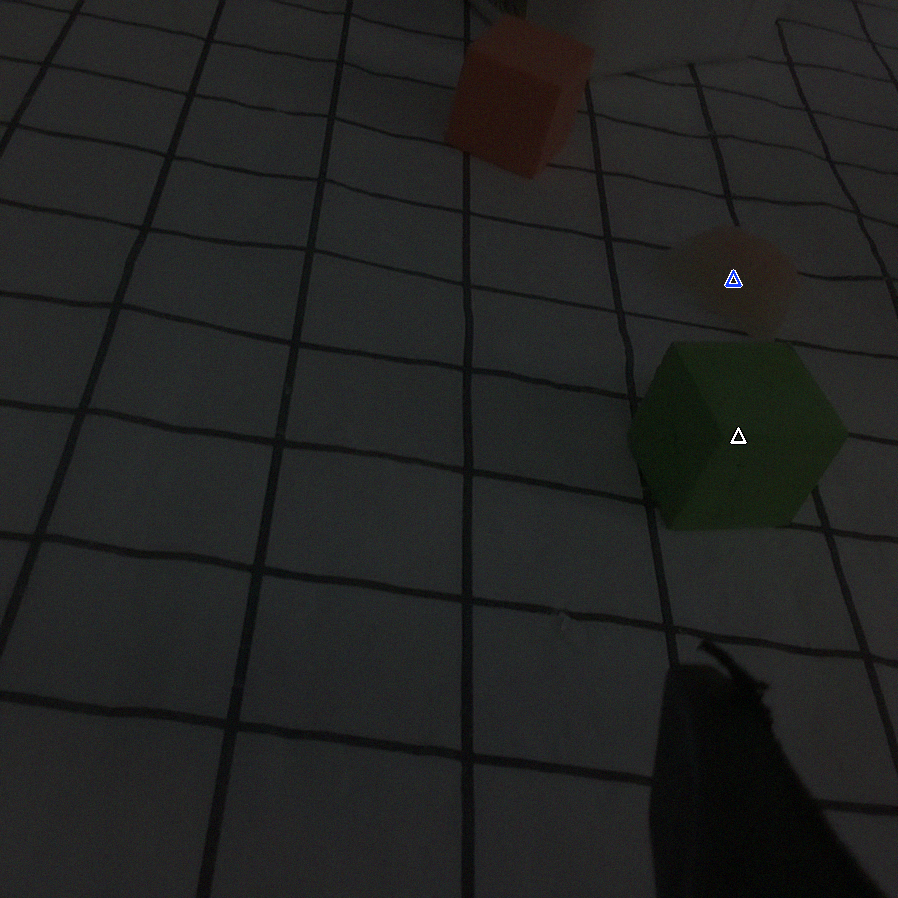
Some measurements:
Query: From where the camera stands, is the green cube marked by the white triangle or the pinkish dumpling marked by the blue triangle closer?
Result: The green cube
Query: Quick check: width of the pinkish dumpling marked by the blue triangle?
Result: Around 0.028 m
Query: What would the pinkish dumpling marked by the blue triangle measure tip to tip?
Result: Around 0.042 m
